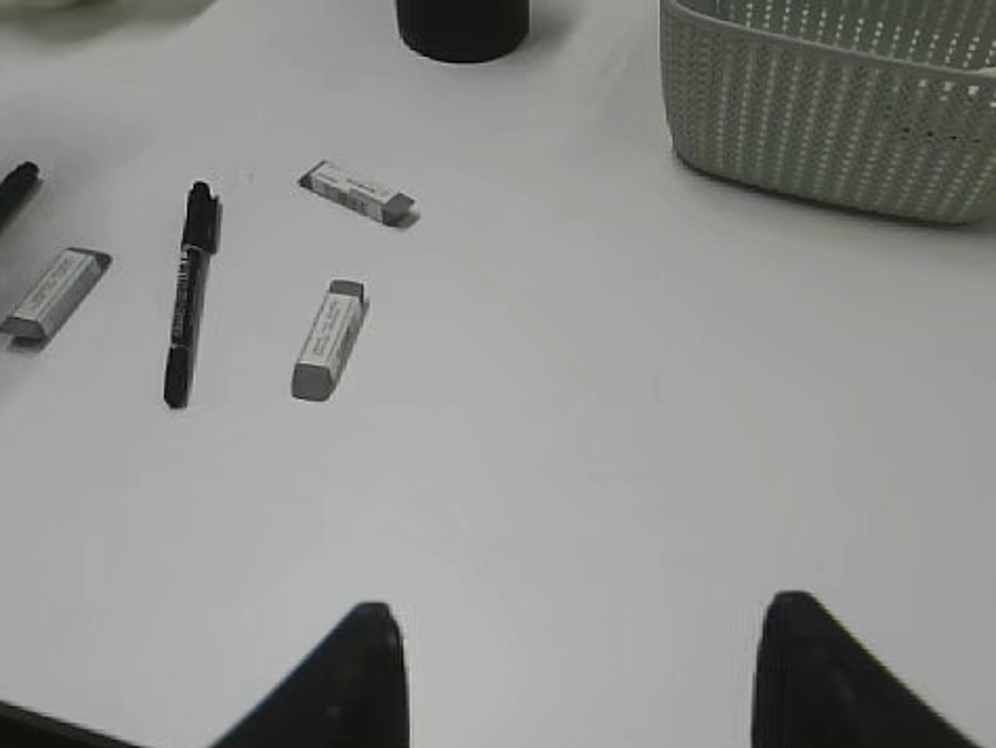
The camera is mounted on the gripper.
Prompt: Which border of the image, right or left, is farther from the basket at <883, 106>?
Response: Left

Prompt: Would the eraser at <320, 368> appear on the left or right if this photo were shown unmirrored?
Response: Left

